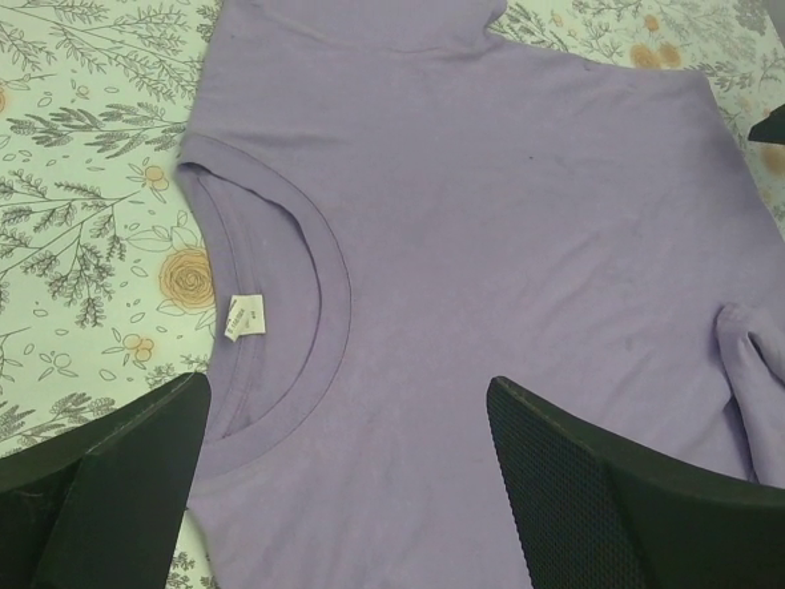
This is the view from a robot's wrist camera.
Query: The cloth located at (751, 338) and the t-shirt located at (455, 206): which one is closer to the gripper's fingertips?
Result: t-shirt
Query: is the small white tag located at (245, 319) on the left of the claw? Write 1 for yes and 0 for no.
Result: 1
Query: in the picture, is the t-shirt located at (455, 206) down or up relative to the small white tag?
Result: up
